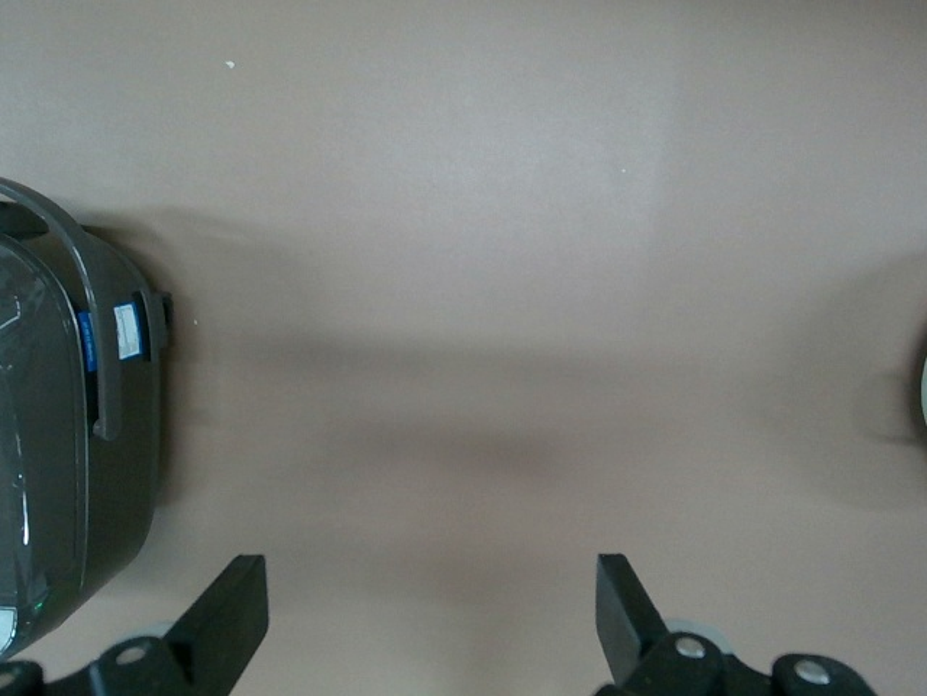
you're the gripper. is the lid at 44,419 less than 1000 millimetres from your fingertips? yes
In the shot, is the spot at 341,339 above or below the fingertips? above
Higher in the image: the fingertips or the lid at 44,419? the lid at 44,419
